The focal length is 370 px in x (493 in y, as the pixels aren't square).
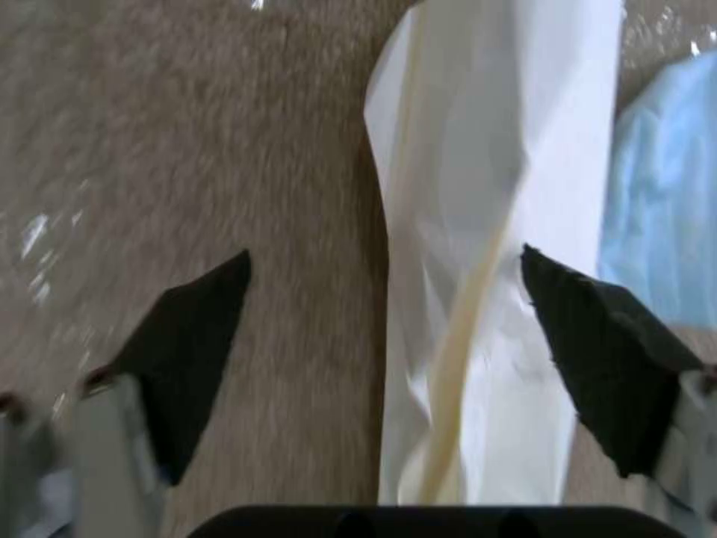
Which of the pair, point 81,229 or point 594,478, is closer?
point 81,229

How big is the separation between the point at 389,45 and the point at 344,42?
0.053 ft

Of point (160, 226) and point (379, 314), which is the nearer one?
point (160, 226)

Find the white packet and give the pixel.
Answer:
(478, 313)

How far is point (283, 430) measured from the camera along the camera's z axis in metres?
0.162

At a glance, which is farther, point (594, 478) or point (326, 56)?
point (594, 478)

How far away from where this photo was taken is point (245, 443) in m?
0.157

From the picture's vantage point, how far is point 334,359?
160 mm

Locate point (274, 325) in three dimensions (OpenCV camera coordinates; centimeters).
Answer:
(-3.4, 1.7, 14.7)

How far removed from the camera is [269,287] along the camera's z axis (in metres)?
0.142

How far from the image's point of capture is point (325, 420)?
0.167 m

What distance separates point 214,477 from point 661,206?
22.9cm

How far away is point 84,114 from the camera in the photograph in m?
0.110

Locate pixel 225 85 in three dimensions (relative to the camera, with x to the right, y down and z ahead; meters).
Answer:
(-0.044, -0.045, 0.119)

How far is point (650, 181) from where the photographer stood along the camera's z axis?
171 mm

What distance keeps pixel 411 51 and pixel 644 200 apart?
0.428ft

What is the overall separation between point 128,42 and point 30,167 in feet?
0.135

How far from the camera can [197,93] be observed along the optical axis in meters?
0.117
